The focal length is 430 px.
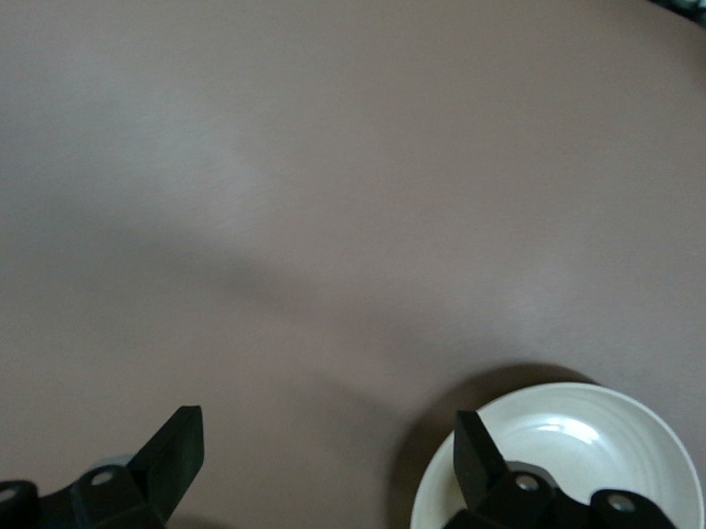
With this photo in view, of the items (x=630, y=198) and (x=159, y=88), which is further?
(x=630, y=198)

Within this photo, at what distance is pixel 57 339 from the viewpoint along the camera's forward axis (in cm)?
28.0

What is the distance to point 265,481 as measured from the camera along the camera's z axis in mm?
293

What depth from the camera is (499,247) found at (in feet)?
0.965

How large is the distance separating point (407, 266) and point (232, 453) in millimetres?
175

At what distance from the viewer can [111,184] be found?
0.276 m

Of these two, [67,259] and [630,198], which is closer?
[67,259]

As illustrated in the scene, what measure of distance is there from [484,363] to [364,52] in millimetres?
226

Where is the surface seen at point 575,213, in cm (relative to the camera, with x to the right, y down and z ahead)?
(15.2, -3.9, 29.6)

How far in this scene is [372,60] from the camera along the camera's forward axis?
0.282 metres

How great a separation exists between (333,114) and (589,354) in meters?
0.244

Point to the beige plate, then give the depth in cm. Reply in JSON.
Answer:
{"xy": [601, 440], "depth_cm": 29.5}

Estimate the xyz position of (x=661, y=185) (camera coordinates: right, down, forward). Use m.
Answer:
(0.215, -0.059, 0.299)

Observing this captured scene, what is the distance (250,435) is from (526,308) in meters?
0.210

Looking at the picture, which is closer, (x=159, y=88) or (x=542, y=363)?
(x=159, y=88)

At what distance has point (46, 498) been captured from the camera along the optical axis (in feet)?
0.337

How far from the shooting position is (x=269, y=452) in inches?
11.51

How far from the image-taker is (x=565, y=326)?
300mm
